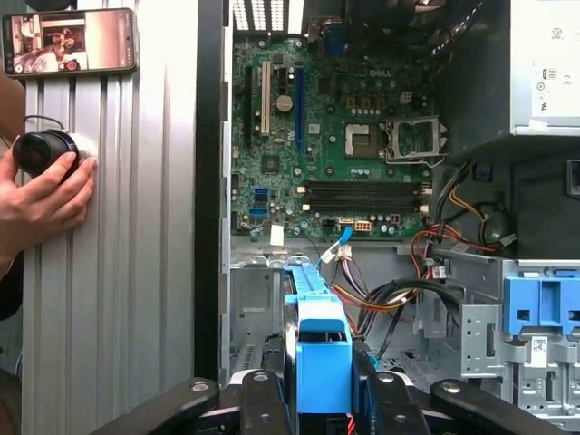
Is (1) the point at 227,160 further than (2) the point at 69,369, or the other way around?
(2) the point at 69,369

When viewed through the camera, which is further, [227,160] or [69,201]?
[69,201]

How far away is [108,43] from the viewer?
0.433 meters

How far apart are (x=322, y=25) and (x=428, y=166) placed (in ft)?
0.677

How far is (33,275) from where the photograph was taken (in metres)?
0.439

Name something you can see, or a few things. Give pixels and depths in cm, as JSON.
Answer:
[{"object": "disk", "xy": [323, 345], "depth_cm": 13.2}, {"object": "phone", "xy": [68, 40], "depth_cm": 43.4}]

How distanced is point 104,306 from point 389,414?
43.8 centimetres

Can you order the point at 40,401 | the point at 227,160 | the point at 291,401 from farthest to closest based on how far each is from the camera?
1. the point at 40,401
2. the point at 227,160
3. the point at 291,401

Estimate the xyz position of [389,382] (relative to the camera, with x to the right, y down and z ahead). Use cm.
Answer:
(3.0, 4.8, 10.6)

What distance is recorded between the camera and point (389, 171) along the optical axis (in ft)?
1.424

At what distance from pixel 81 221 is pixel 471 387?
45.4 cm

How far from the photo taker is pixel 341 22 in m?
0.391

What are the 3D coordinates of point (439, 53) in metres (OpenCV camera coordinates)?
(0.181, -0.202, 0.428)

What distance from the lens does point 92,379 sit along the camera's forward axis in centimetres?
44.1

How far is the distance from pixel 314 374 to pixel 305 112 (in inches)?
13.98

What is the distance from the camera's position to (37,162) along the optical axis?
395 millimetres

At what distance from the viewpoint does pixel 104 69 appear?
43.3 centimetres

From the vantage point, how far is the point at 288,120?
431 millimetres
